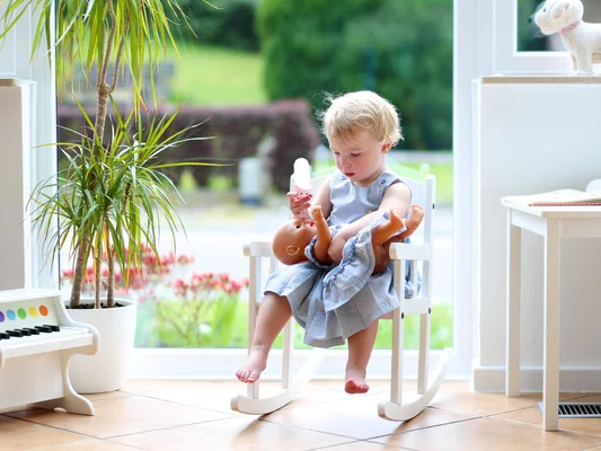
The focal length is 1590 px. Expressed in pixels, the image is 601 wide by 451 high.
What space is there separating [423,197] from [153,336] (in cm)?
121

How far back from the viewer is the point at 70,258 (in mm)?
4998

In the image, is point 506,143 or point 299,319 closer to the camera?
point 299,319

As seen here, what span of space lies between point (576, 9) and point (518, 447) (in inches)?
64.4

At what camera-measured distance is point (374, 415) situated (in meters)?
4.51

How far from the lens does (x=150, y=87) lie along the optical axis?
5.35 metres

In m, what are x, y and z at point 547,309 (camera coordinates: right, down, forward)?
(0.64, 0.22, 4.14)

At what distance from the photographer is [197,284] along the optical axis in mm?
5518

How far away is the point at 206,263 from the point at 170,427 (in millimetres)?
1319

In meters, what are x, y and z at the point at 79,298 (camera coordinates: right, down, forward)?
(-0.69, 0.23, 4.95)

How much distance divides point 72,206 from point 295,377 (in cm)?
85

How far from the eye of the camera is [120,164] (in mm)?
4799

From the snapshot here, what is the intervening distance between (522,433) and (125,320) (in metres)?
1.36

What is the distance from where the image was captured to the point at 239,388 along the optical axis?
5111 millimetres

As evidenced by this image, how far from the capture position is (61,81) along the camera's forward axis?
5265 mm

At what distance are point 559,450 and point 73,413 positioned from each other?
144cm

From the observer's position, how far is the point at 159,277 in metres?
5.49

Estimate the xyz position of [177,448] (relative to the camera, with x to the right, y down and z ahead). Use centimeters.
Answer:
(-30, 55, 394)

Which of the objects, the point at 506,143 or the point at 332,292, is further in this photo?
the point at 506,143

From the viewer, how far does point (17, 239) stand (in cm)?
509

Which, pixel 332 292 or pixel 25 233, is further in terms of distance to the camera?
pixel 25 233
